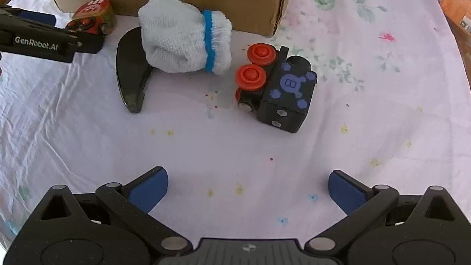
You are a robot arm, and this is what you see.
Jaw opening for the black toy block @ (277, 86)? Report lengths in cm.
4.8
